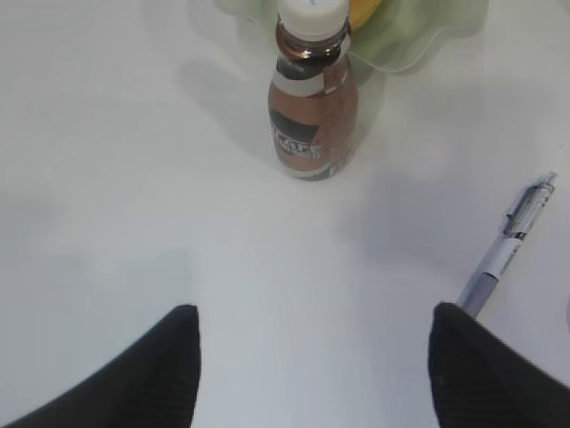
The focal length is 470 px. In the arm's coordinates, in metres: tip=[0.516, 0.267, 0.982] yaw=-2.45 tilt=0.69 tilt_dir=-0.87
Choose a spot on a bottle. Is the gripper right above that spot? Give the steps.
Bottle: pixel (312, 88)
Spot straight below the gripper: (310, 356)
Gap right in the picture ~ -0.001 m
Gap up in the picture ~ 0.135 m
Picture right, in the arm's axes = (cos(yaw), sin(yaw)) = (cos(-2.45), sin(-2.45)) = (-0.770, -0.638)
Picture up, in the arm's axes = (-sin(yaw), cos(yaw)) = (0.638, -0.770)
Move = gap right * picture right + gap up * picture up = -0.001 * (-0.770, -0.638) + 0.135 * (0.638, -0.770) = (0.087, -0.103) m
New position = tip + move = (0.516, 0.267) + (0.087, -0.103) = (0.603, 0.164) m
Length of the move = sqrt(0.087**2 + (-0.103)**2) = 0.135 m
Lined up (within 0.02 m)? 0.135 >= 0.02, so no
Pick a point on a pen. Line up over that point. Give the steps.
Pen: pixel (522, 217)
Spot straight below the gripper: (310, 356)
Gap right in the picture ~ 0.151 m
Gap up in the picture ~ 0.097 m
Picture right, in the arm's axes = (cos(yaw), sin(yaw)) = (cos(-2.45), sin(-2.45)) = (-0.770, -0.638)
Picture up, in the arm's axes = (-sin(yaw), cos(yaw)) = (0.638, -0.770)
Move = gap right * picture right + gap up * picture up = 0.151 * (-0.770, -0.638) + 0.097 * (0.638, -0.770) = (-0.054, -0.171) m
New position = tip + move = (0.516, 0.267) + (-0.054, -0.171) = (0.462, 0.096) m
Length of the move = sqrt((-0.054)**2 + (-0.171)**2) = 0.179 m
Lined up to begin with (within 0.02 m)? 0.179 >= 0.02, so no
